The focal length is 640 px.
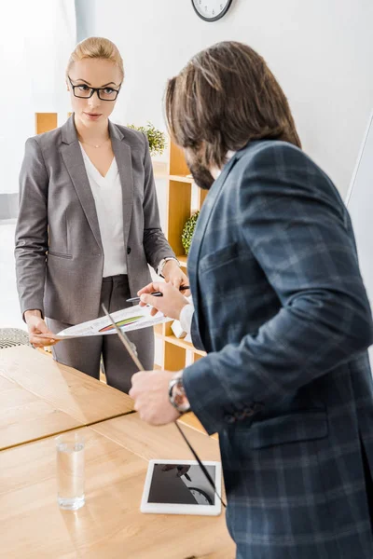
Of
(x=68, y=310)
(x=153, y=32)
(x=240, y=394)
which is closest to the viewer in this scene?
(x=240, y=394)

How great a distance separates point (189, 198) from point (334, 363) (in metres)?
2.63

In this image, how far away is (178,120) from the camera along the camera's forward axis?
98cm

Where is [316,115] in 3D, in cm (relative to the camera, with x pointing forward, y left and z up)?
(283, -57, 73)

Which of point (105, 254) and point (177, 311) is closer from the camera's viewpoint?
point (177, 311)

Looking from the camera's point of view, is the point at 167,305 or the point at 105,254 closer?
the point at 167,305

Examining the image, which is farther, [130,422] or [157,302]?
[130,422]

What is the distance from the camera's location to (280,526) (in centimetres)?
92

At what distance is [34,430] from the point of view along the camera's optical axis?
5.30 ft

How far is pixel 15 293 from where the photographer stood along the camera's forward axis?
4.19 metres

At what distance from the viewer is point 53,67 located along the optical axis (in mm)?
4020

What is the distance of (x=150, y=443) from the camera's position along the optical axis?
60.8 inches

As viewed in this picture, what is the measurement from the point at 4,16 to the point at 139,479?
3.23 meters

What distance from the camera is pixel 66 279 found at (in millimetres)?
2164

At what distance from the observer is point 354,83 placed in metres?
2.66

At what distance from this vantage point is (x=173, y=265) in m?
2.17

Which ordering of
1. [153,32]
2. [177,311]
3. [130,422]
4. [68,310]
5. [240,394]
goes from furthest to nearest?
[153,32], [68,310], [130,422], [177,311], [240,394]

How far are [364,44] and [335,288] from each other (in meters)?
2.11

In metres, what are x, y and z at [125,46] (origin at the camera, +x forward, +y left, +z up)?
(3.83, 0.37, 1.40)

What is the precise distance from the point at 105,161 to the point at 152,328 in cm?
61

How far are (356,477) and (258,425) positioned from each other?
0.16 m

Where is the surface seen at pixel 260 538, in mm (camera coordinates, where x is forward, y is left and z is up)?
(936, -108, -378)

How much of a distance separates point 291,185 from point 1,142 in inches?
133
